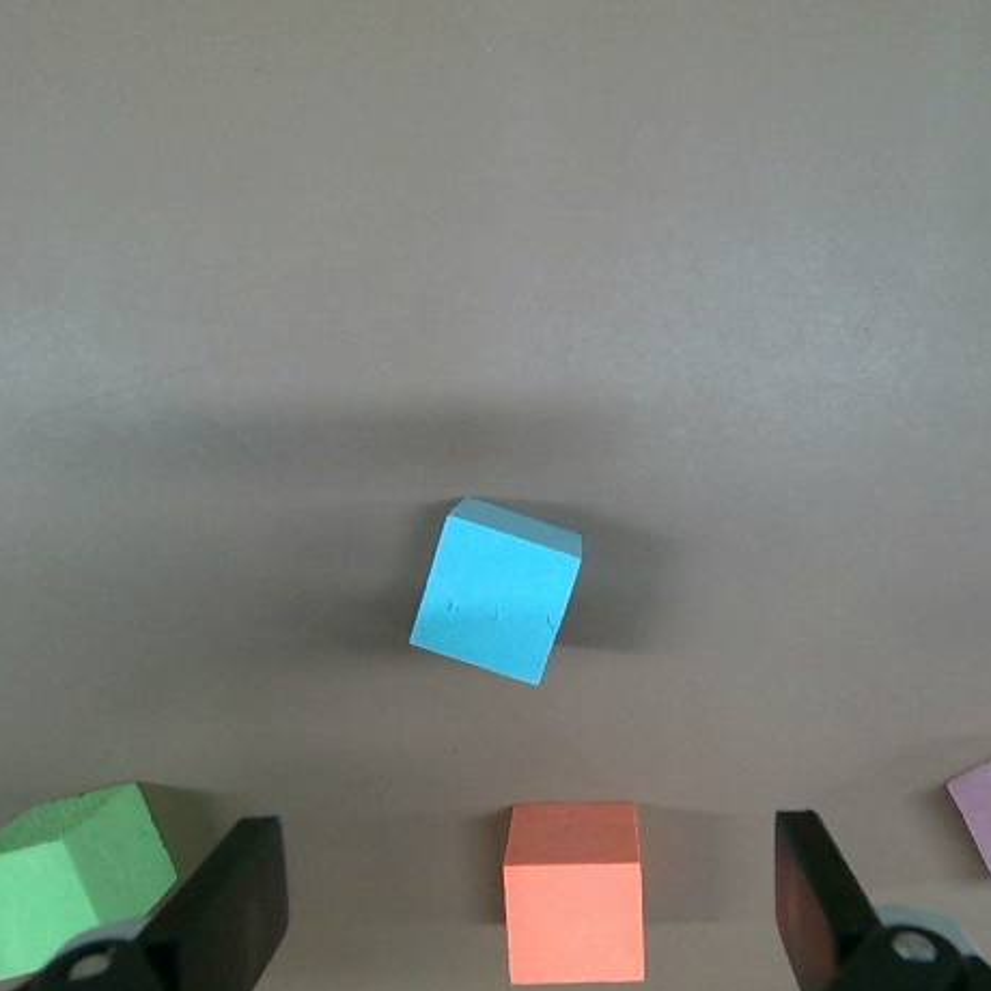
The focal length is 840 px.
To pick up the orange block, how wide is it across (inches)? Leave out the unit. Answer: 2.4
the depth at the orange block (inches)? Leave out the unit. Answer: 14.6
